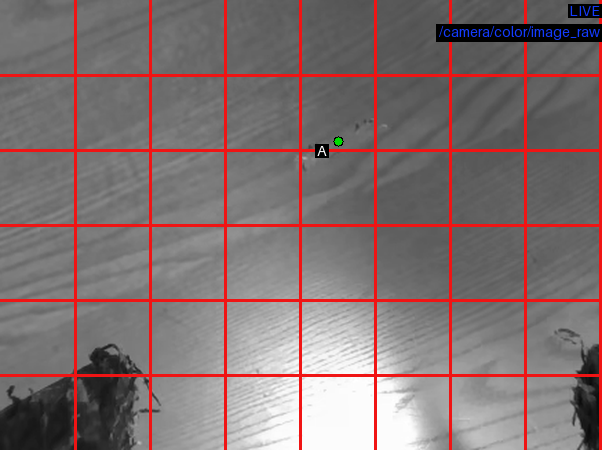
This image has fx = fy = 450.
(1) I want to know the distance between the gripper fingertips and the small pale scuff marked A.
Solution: 29.7 cm.
